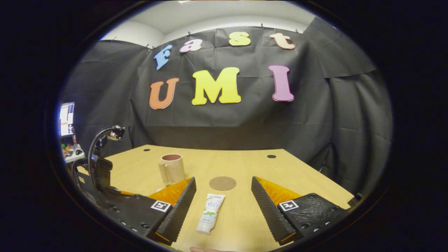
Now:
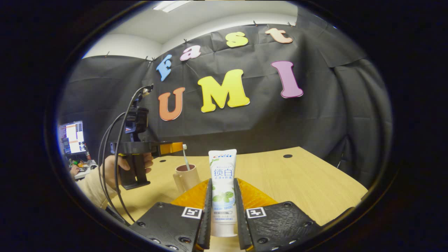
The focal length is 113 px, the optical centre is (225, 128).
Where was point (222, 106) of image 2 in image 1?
[213, 101]
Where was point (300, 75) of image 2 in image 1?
[294, 81]
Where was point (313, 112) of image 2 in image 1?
[301, 118]
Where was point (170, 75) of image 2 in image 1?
[167, 64]
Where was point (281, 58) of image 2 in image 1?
[279, 63]
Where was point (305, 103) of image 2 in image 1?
[294, 108]
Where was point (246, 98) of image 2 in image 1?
[238, 96]
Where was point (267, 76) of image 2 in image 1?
[262, 77]
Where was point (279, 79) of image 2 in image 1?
[273, 82]
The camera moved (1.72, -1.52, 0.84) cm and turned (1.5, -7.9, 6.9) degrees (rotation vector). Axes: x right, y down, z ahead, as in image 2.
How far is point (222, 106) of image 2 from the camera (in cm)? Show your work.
In image 1: (213, 101)
Lens distortion: too large to triangulate
Depth ≈ 76.8 cm
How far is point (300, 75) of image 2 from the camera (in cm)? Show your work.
In image 1: (294, 81)
Lens distortion: too large to triangulate
Depth ≈ 53.5 cm
